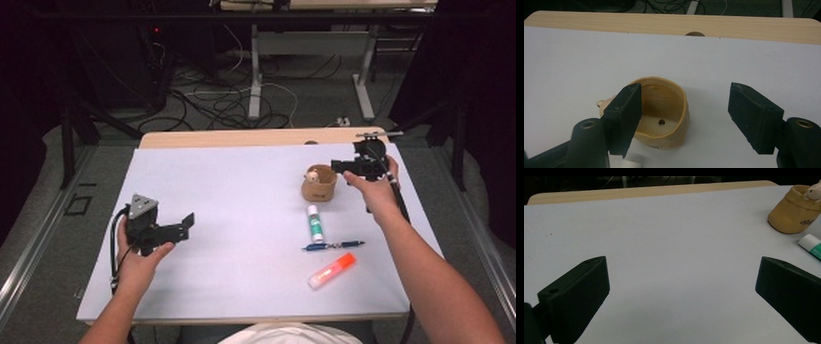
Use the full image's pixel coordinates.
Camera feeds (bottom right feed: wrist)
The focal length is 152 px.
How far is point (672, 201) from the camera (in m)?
0.368
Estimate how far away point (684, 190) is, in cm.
45.6
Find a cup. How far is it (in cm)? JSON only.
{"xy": [793, 213], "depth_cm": 30.1}
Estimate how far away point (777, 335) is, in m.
0.182
